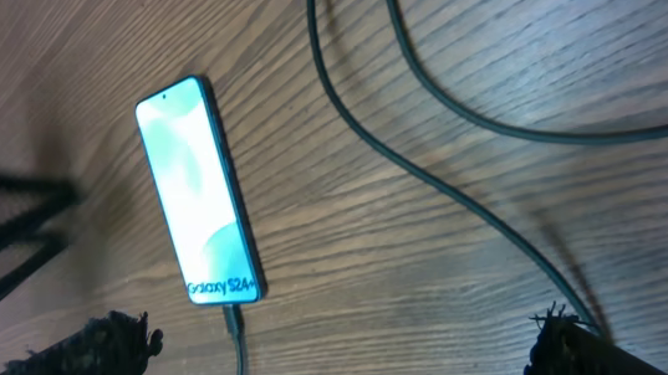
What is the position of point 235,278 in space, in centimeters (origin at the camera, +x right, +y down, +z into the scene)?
(-6.8, 6.3, 28.1)

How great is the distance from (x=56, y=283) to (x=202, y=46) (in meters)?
0.32

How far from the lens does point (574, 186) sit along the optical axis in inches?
7.02

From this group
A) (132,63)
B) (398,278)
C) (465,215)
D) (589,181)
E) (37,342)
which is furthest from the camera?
(37,342)

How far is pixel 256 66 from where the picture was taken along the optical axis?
0.25 metres

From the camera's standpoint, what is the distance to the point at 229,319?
0.30 meters

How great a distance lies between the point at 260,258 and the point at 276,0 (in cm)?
16.6

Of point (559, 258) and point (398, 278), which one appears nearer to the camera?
point (559, 258)

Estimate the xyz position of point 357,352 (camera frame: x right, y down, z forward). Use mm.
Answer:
(15, 104, 254)

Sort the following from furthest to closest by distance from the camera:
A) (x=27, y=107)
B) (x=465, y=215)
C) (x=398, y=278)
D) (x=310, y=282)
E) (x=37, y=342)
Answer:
(x=37, y=342) → (x=27, y=107) → (x=310, y=282) → (x=398, y=278) → (x=465, y=215)

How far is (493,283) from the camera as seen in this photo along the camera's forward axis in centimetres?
20.5

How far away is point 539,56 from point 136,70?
0.28 metres

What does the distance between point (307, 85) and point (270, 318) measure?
16.3cm

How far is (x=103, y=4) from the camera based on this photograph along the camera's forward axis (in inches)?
12.30

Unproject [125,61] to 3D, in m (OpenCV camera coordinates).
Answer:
(-0.160, -0.097, 0.312)

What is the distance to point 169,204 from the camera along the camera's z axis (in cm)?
30.4

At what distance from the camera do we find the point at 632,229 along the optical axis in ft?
0.56

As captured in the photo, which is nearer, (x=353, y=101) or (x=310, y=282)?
(x=353, y=101)

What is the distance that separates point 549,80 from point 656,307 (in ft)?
0.36

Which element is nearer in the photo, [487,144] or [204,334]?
[487,144]

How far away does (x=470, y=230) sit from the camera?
8.06 inches

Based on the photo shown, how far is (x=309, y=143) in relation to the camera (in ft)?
0.80

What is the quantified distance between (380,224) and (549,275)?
0.293 feet
